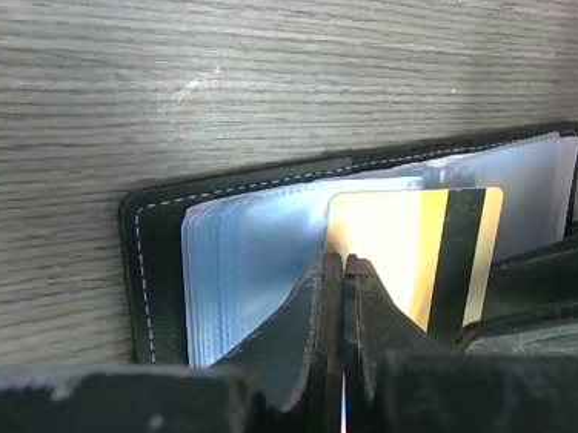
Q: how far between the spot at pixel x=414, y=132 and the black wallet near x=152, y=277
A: 7.9 cm
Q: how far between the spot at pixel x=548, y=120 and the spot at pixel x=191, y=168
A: 12.5 cm
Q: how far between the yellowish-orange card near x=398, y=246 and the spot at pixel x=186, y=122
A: 6.9 cm
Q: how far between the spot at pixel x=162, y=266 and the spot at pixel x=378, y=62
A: 7.2 cm
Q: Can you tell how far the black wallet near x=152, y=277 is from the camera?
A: 13.2 cm
